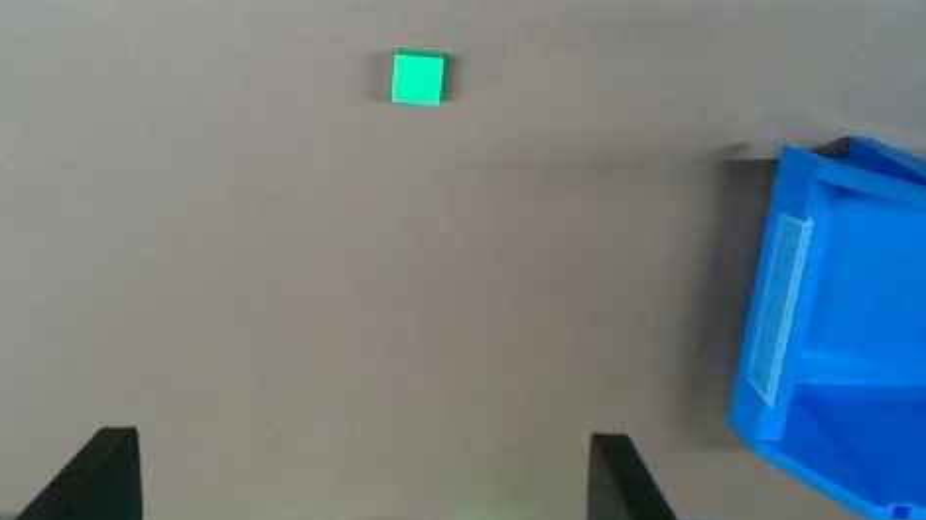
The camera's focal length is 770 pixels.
<question>Is the green cube higher or lower than the gripper's aim point in the wrist camera, and by what distance? Give it in centimeters. No need to be exact. Number only. Use signs: + is up.</question>
<answer>+12</answer>
<question>Where's the green cube relative to the claw, left or right?</question>
<answer>right</answer>
<question>how far ahead along the gripper direction is the green cube
Give it in centimeters. No need to be exact. Number only.</question>
<answer>41</answer>
